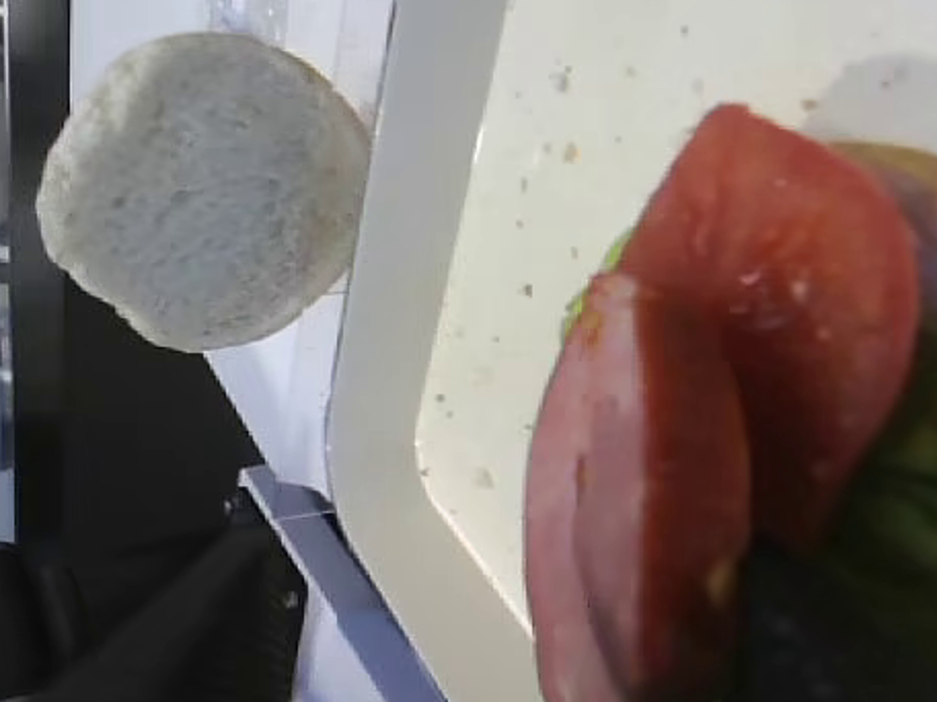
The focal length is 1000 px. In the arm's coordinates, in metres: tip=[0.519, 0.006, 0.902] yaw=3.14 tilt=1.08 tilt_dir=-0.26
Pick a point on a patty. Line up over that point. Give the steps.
Patty: pixel (633, 508)
Where the gripper would land: (562, 593)
Gap right in the image ≈ 0.014 m
Gap up in the image ≈ 0.015 m
Image right, in the arm's axes = (cos(yaw), sin(yaw)) = (cos(3.14), sin(3.14)) = (-1.000, 0.002)
Image up, in the arm's axes = (-sin(yaw), cos(yaw)) = (-0.002, -1.000)
Move = gap right × image right + gap up × image up = 0.014 × (-1.000, 0.002) + 0.015 × (-0.002, -1.000) = (-0.014, -0.015) m
New position = tip + move = (0.519, 0.006) + (-0.014, -0.015) = (0.505, -0.009) m
Distance to move = √((-0.014)² + (-0.015)²) = 0.021 m
Lined up before moving (within 0.02 m)? 0.021 ≥ 0.02, so no
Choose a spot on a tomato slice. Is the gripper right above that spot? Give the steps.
Tomato slice: pixel (808, 280)
Where the gripper would land: (562, 593)
Gap right in the image ≈ 0.007 m
Gap up in the image ≈ 0.038 m
Image right, in the arm's axes = (cos(yaw), sin(yaw)) = (cos(3.14), sin(3.14)) = (-1.000, 0.002)
Image up, in the arm's axes = (-sin(yaw), cos(yaw)) = (-0.002, -1.000)
Move = gap right × image right + gap up × image up = 0.007 × (-1.000, 0.002) + 0.038 × (-0.002, -1.000) = (-0.007, -0.038) m
New position = tip + move = (0.519, 0.006) + (-0.007, -0.038) = (0.512, -0.032) m
Distance to move = √((-0.007)² + (-0.038)²) = 0.039 m
Lined up (within 0.02 m)? 0.039 ≥ 0.02, so no
